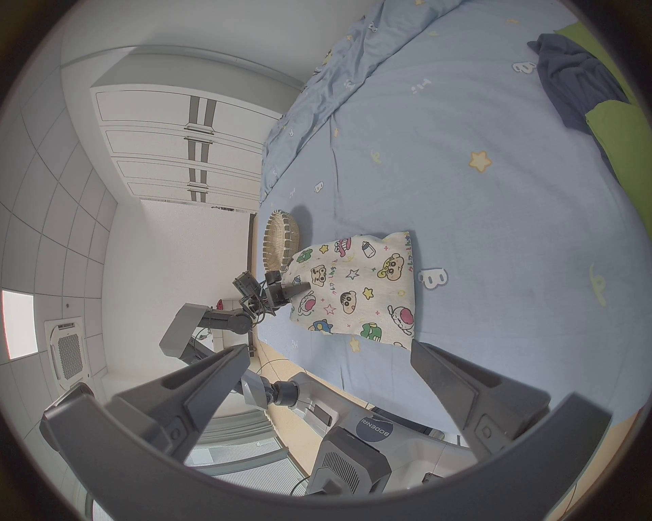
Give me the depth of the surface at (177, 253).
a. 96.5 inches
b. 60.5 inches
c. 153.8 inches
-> a
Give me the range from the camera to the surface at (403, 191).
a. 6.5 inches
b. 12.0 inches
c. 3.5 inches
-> b
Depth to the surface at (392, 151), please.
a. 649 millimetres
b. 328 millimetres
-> b
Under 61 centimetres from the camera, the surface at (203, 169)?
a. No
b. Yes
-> a
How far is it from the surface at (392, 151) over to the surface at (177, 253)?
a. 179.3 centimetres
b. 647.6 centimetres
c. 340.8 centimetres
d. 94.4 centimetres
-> c
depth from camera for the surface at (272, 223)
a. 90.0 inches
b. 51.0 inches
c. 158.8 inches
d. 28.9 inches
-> d
